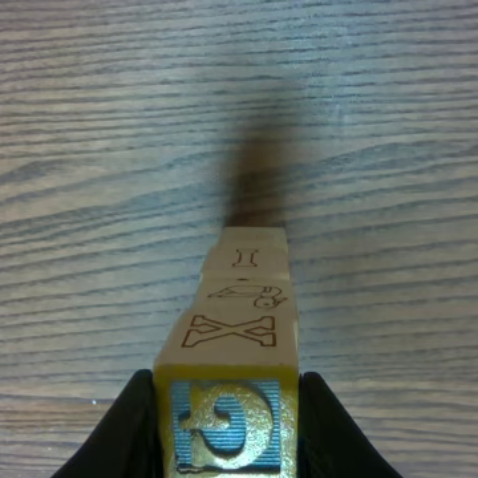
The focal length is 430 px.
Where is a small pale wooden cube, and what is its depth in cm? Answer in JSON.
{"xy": [225, 376], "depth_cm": 8.6}
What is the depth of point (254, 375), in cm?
8.7
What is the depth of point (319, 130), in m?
0.189
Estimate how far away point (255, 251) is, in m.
0.167
